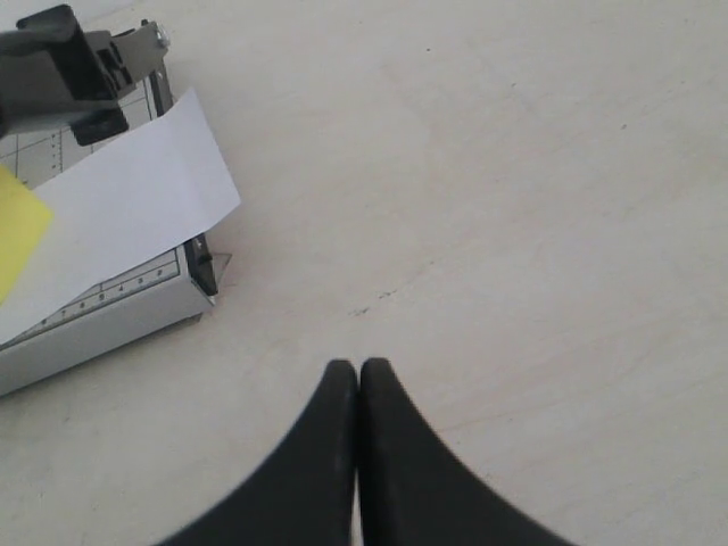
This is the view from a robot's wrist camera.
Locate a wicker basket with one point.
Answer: Not in frame.
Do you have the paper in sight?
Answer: Yep.
